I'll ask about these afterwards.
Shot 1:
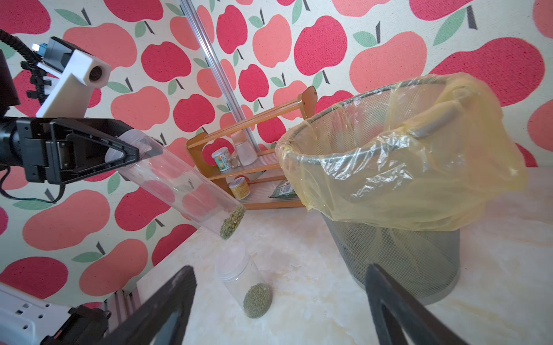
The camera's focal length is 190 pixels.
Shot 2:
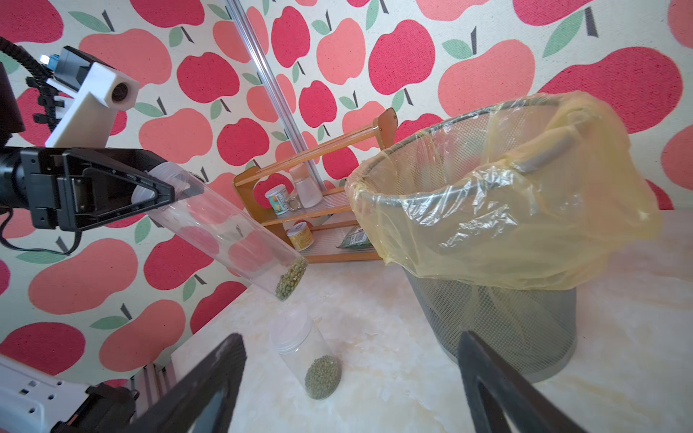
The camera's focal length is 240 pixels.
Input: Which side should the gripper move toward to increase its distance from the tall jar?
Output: Right
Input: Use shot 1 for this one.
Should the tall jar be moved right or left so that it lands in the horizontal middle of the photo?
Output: Right
